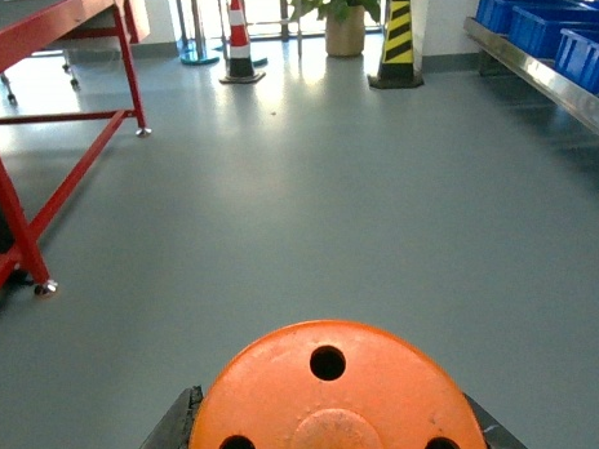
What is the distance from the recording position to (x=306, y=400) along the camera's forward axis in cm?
7.1

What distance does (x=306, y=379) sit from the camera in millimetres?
73

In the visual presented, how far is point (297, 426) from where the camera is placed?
70 mm

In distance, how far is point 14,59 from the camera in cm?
160.2

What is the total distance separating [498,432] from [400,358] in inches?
0.86

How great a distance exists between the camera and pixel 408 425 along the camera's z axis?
0.070 metres

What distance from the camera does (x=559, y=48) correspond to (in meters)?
2.431

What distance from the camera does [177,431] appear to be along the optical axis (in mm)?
75

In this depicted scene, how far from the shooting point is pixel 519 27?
2.779 meters

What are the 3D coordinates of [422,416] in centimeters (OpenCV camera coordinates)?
(1.7, 2.6, 7.1)

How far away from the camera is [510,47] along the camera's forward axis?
110.58 inches

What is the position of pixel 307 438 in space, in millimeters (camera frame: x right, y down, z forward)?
(1, 29, 68)

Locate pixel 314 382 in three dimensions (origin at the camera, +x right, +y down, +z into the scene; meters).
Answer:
(0.002, 0.023, 0.073)
